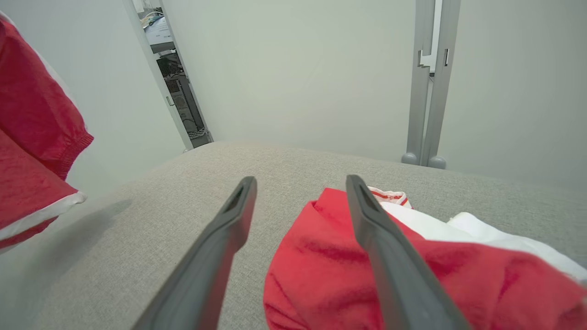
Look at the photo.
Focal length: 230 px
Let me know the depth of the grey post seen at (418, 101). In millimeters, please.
The grey post seen at (418, 101) sits about 560 mm away.

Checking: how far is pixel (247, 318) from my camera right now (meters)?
0.191 m.

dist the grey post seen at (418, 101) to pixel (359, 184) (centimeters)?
Around 56.3 cm, point to point.

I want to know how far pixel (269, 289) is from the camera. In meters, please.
Its depth is about 0.150 m.

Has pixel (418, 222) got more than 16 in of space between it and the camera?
No.

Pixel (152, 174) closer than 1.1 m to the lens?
Yes.

